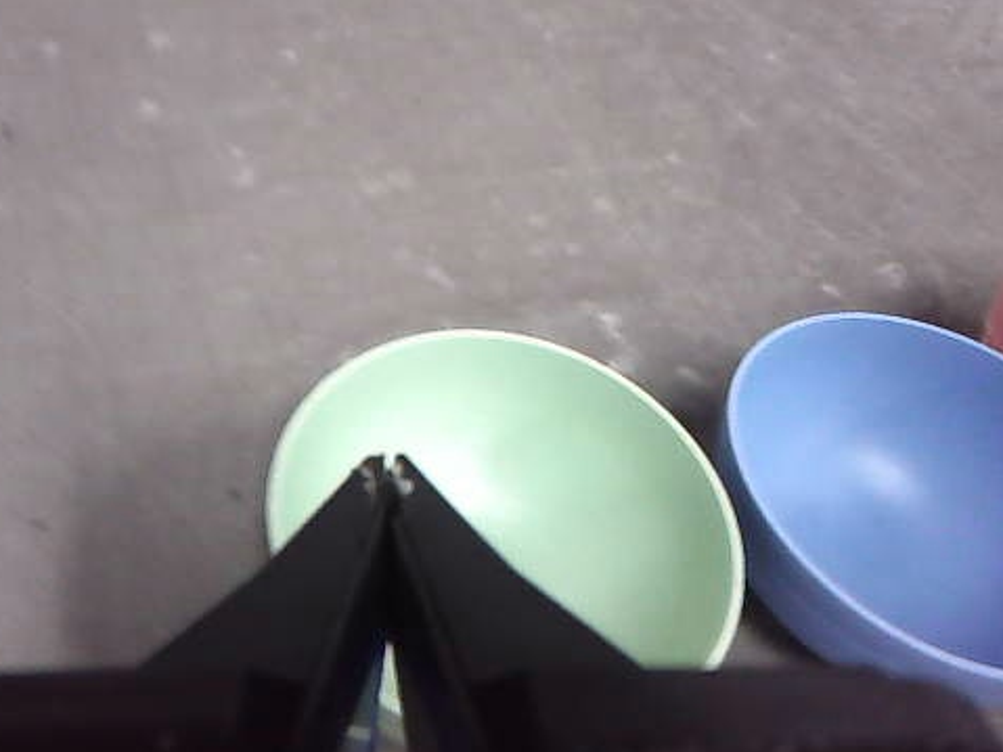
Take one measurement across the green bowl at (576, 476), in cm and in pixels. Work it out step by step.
Actual size ≈ 14.8 cm
Edges: (296, 410), (740, 548)
Size in pixels = sqrt((740 - 296)^2 + (548 - 410)^2) = 465 px
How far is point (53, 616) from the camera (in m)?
0.338
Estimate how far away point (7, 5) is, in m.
0.624
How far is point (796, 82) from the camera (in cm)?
64.7
